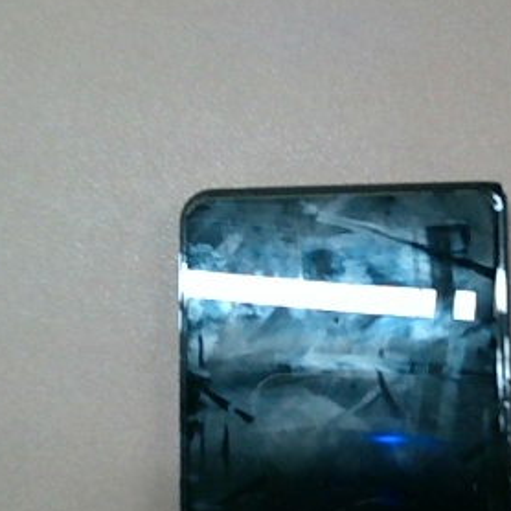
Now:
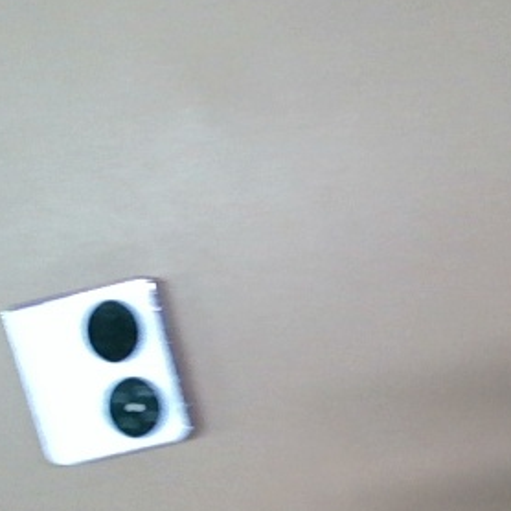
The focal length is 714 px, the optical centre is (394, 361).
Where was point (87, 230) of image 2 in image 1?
[337, 167]
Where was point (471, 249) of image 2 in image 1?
out of view
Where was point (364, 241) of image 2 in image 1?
out of view
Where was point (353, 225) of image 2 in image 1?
out of view
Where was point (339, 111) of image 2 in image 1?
out of view
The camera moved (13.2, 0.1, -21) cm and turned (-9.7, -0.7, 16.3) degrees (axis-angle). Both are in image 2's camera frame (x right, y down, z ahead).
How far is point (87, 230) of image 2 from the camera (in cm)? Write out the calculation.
Same point in image 1: (337, 167)
Lens distortion: small
With the camera's turn undone = (337, 167) rotated by (9.7, 0.7, -16.3) degrees = (269, 56)
Shift in x = 269 - 87 = 182 px
Pixels from centre = 269 - 394 = -125 px
Depth = (focal length * move right - pixels from centre * move ahead) / shift = (714 * 13.2 - (-125) * (-21)) / 182 = (9424.8 - 2625) / 182 = 6799.8 / 182 = 37.4 cm
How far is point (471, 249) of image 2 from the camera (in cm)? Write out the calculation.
Same point in image 1: out of view, so can't triangulate
Depth ≈ 36.6 cm
